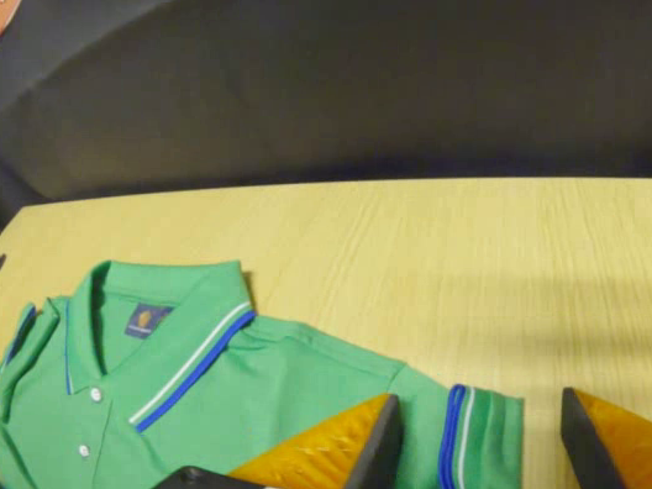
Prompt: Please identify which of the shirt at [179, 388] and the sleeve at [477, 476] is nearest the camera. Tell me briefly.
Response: It's the sleeve.

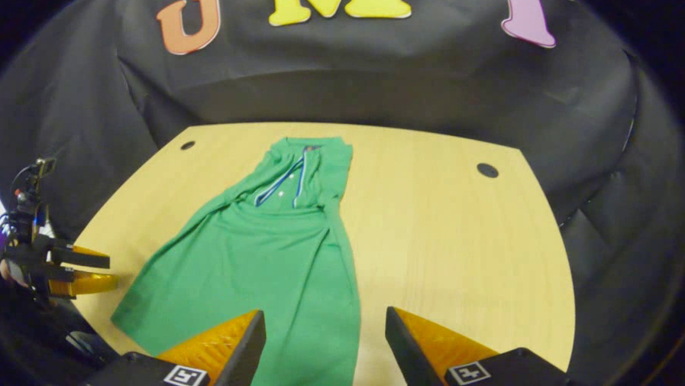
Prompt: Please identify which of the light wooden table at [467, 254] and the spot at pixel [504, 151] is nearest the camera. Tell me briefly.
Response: It's the light wooden table at [467, 254].

